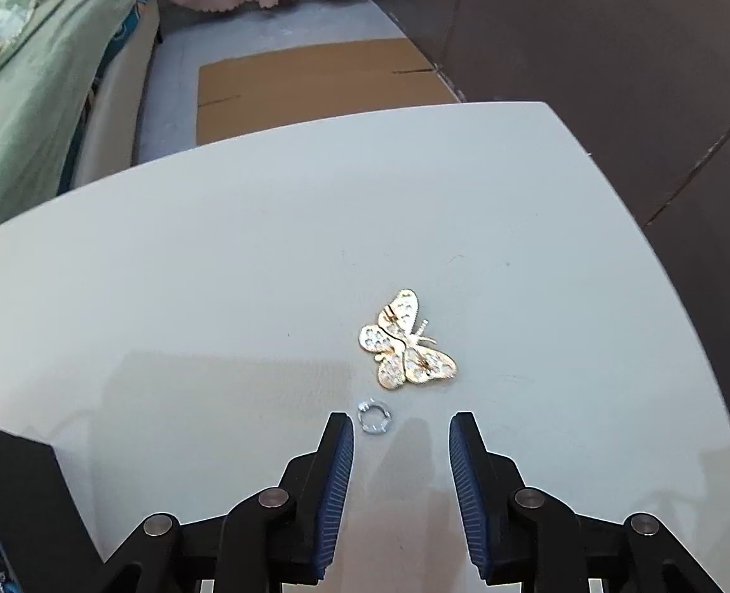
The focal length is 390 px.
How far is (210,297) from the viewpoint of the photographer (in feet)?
0.550

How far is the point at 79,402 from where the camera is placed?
0.460 ft

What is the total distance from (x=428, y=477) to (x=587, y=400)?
8.2cm

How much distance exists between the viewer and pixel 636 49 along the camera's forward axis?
0.409 meters

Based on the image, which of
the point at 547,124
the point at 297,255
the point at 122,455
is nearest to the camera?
the point at 122,455

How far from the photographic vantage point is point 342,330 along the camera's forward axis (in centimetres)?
16.5

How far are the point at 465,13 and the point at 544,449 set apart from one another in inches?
41.28

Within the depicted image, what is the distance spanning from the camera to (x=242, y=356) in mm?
157

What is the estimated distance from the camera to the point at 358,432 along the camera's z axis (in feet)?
0.480

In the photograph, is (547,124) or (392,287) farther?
(547,124)

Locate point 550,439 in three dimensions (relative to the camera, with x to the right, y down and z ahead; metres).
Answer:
(0.079, 0.061, 0.145)

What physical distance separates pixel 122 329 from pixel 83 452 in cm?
6.1

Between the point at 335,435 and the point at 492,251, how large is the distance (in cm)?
12.3

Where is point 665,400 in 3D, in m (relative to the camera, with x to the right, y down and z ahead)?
(0.153, 0.052, 0.152)

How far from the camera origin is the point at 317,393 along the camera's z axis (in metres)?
0.152

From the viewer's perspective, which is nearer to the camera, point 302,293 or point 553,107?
point 302,293

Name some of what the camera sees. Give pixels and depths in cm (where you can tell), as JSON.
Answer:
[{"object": "small silver ring", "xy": [374, 418]}, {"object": "dark wall", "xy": [680, 39]}, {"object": "gold butterfly brooch", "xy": [406, 347], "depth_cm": 15.9}, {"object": "white table", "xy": [204, 294], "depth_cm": 16.8}]

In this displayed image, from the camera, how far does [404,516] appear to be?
0.431ft
